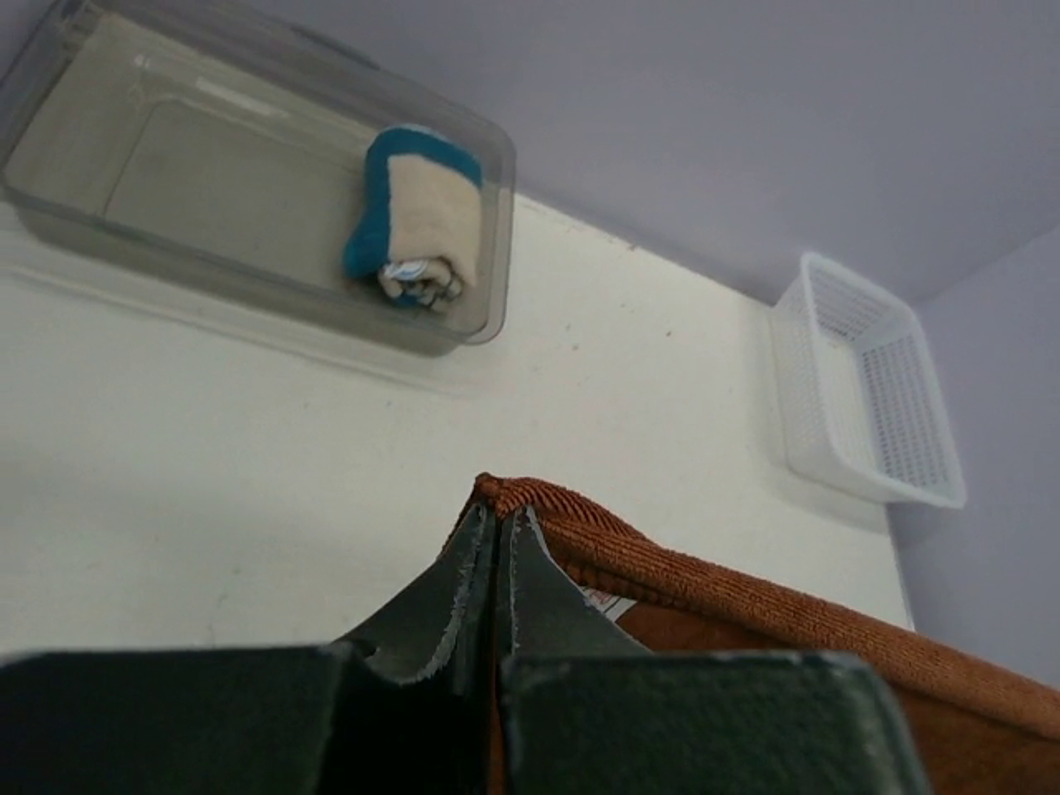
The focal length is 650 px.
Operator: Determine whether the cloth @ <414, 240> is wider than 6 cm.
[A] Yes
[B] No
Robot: A
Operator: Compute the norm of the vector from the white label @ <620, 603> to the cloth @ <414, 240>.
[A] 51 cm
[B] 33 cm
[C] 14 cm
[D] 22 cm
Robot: A
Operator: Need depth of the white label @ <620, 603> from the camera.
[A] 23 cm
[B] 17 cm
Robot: B
